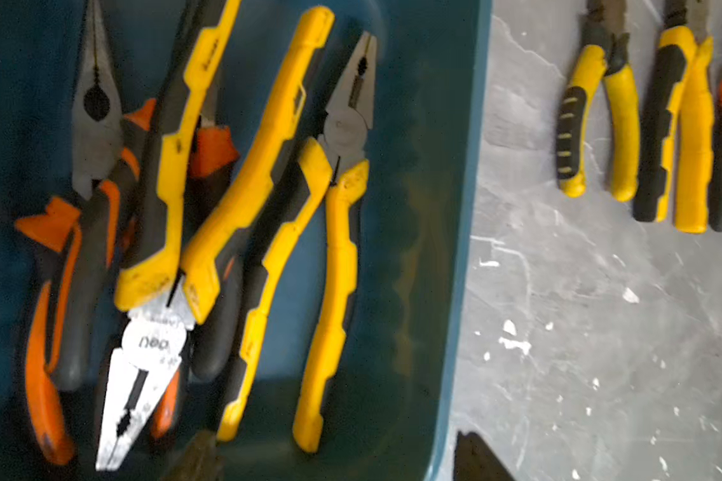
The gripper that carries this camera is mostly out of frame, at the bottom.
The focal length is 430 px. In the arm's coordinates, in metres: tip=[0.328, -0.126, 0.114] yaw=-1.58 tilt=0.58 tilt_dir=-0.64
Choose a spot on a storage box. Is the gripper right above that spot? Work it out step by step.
Storage box: at (469, 176)
Going straight down, the gripper lands at: (255, 341)
Gap right in the image ≈ 0.070 m
Gap up in the image ≈ 0.063 m
Image right, in the arm's axes = (cos(yaw), sin(yaw)) = (cos(-1.58), sin(-1.58)) = (-0.009, -1.000)
Image up, in the arm's axes = (-sin(yaw), cos(yaw)) = (1.000, -0.009)
Move = gap right · image right + gap up · image up = 0.070 · (-0.009, -1.000) + 0.063 · (1.000, -0.009) = (0.062, -0.071) m
Goal = tip + move = (0.328, -0.126) + (0.062, -0.071) = (0.390, -0.197) m
Length of the move = √(0.062² + (-0.071)²) = 0.094 m
Lined up (within 0.02 m)? 0.094 ≥ 0.02, so no
